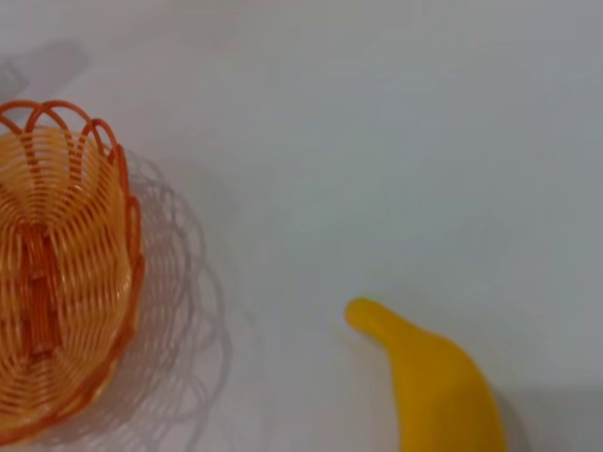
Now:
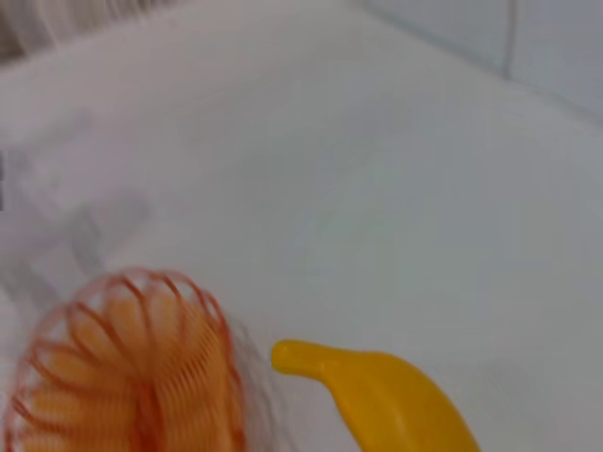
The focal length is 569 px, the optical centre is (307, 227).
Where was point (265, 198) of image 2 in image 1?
[175, 25]
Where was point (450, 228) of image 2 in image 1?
[390, 43]
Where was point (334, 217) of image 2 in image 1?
[256, 41]
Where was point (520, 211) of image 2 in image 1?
[469, 20]
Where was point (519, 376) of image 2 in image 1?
[464, 189]
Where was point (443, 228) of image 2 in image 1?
[382, 44]
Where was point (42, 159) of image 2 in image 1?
out of view
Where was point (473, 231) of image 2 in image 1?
[416, 44]
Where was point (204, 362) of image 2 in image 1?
[102, 198]
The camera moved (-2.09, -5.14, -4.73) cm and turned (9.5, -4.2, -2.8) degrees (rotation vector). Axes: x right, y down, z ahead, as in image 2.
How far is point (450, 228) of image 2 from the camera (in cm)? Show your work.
In image 1: (390, 43)
Lens distortion: small
With the camera's turn undone = (390, 43) rotated by (-9.5, 4.2, 2.8) degrees = (436, 146)
Disparity in y = 146 - 228 = -82 px
Pixels from centre = 146 - 227 = -81 px
Depth = (focal length · move down - pixels from centre · move ahead) / disparity = (569 · (-5.14) - (-81) · (-4.73)) / (-82) = (-2924.66 - 383.13) / (-82) = -3307.79 / (-82) = 40.3 cm
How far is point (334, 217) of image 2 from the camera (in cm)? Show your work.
In image 1: (256, 41)
Lens distortion: small
With the camera's turn undone = (256, 41) rotated by (-9.5, 4.2, 2.8) degrees = (306, 140)
Disparity in y = 140 - 217 = -77 px
Pixels from centre = 140 - 227 = -87 px
Depth = (focal length · move down - pixels from centre · move ahead) / disparity = (569 · (-5.14) - (-87) · (-4.73)) / (-77) = (-2924.66 - 411.51) / (-77) = -3336.17 / (-77) = 43.3 cm
